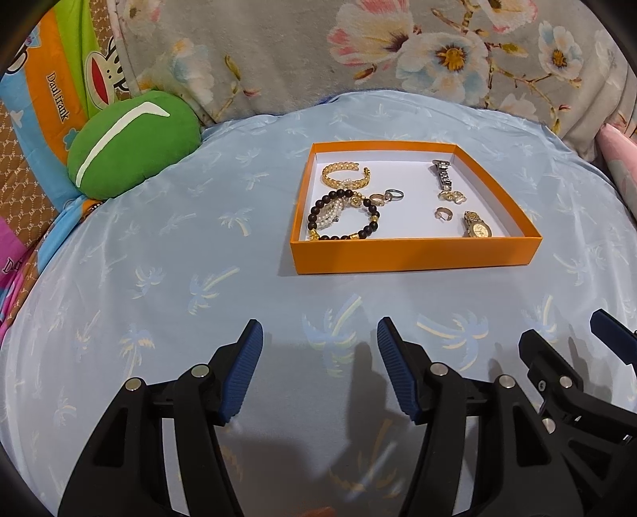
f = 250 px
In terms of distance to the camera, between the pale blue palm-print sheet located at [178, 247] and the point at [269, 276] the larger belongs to the pale blue palm-print sheet located at [178, 247].
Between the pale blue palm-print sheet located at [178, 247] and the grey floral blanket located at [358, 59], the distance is 0.49 m.
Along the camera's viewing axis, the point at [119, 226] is 0.28 m out.
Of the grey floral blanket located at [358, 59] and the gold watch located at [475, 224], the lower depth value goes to the gold watch.
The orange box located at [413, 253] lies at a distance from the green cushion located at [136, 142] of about 0.57 m.
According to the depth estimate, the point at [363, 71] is 0.40 m from the camera.
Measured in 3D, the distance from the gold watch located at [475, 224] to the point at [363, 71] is 0.43 m.
